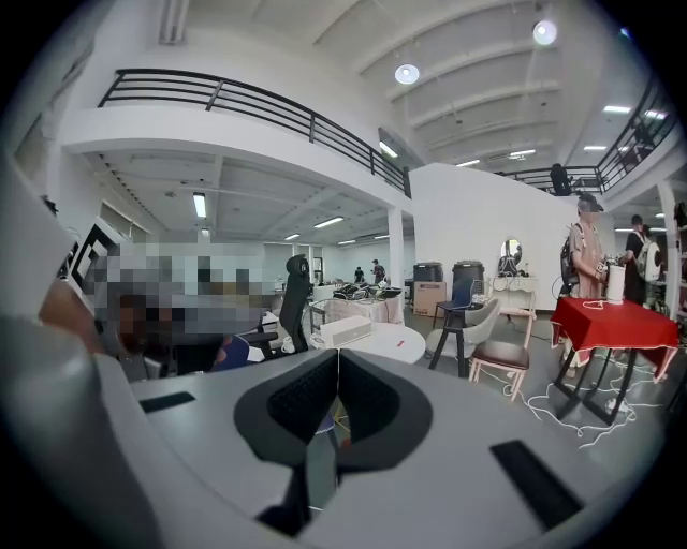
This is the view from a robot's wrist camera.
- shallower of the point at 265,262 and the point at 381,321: the point at 381,321
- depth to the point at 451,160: 17.8 ft
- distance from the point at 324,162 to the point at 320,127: 3.1 ft
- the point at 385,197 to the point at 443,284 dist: 6.8 ft
